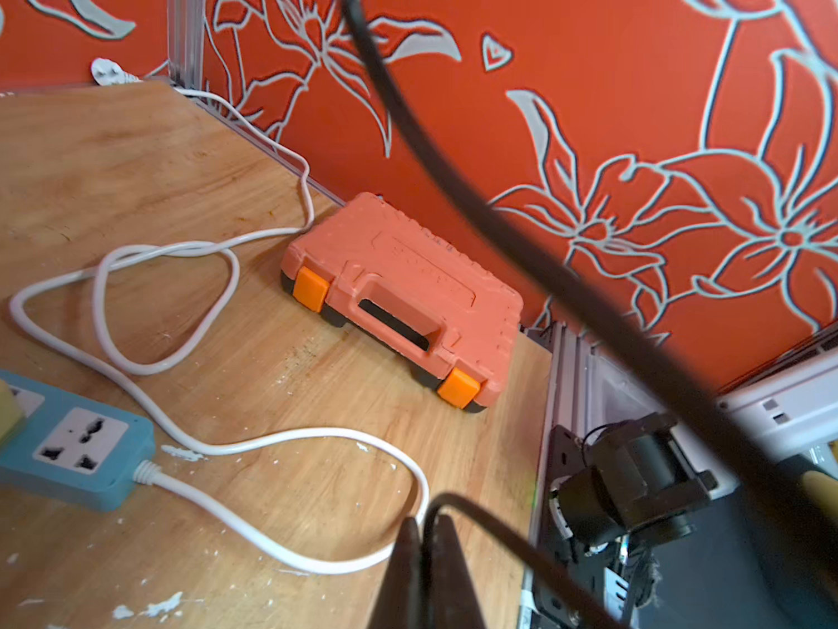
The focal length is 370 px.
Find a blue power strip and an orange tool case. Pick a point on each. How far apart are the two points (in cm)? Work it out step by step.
Blue power strip: at (76, 450), depth ≈ 22.8 cm
Orange tool case: at (398, 295), depth ≈ 41.2 cm
Offset in the image plane ≈ 20.9 cm
Depth offset = 41.2 − 22.8 = 18.4 cm
Straight-line distance = √(offset in the image plane² + depth offset²) = √(20.9² + 18.4²) = 27.8 cm
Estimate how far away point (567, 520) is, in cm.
37.1
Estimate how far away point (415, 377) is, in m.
0.426
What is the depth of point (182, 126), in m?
0.518
